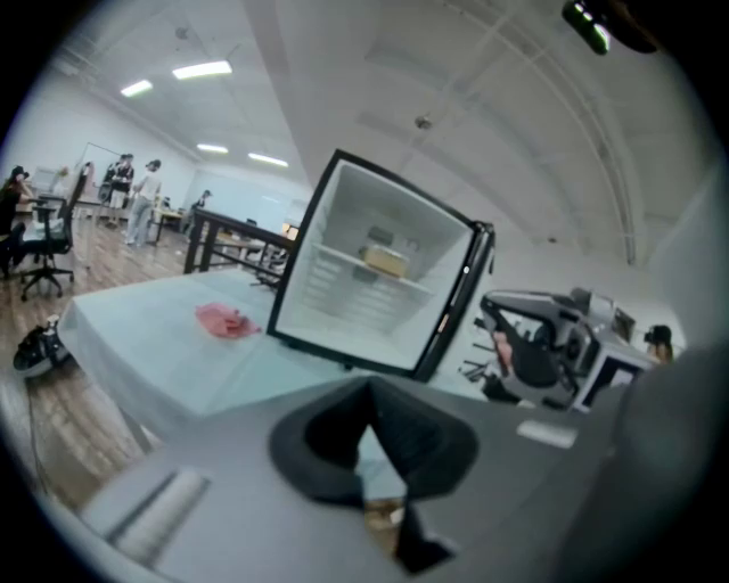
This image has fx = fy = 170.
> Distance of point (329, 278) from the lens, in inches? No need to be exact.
22in.
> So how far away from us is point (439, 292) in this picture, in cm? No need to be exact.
44cm.
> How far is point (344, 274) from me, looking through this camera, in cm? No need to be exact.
57cm.
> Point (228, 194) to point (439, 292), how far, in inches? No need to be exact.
218in.
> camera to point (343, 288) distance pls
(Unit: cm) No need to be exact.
57cm.
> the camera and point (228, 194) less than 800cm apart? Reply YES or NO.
YES.
